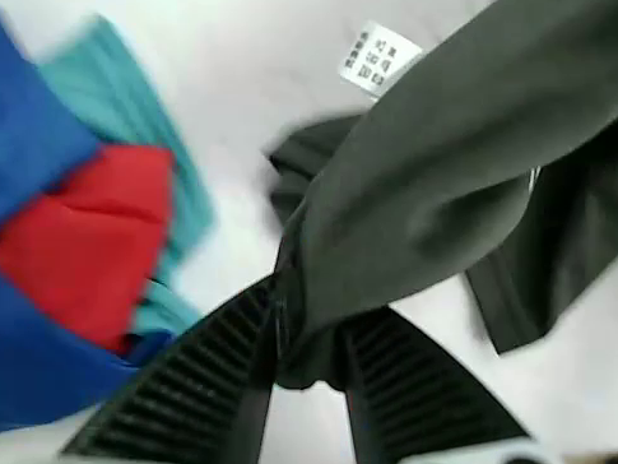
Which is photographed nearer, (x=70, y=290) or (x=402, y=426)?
(x=402, y=426)

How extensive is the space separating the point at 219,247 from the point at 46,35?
5.34 inches

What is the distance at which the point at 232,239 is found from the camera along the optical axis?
279 millimetres

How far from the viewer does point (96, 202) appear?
251mm

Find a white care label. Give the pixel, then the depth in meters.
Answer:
(379, 56), 0.252 meters

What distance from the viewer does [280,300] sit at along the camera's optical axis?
122 mm

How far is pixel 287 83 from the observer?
0.862 ft

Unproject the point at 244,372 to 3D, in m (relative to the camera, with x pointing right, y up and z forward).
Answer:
(-0.011, -0.024, 0.100)

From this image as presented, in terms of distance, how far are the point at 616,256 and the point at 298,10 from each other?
0.174m

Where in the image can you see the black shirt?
[493, 182]

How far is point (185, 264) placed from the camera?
0.286 metres

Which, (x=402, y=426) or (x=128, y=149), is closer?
(x=402, y=426)

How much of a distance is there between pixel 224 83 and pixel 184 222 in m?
0.068

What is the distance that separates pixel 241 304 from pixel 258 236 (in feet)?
0.517

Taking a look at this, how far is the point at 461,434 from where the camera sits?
3.36 inches

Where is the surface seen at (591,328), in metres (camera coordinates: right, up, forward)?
(0.123, -0.042, 0.247)

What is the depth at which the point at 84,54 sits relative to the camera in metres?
0.279

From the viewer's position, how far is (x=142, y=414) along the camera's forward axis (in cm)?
9.1
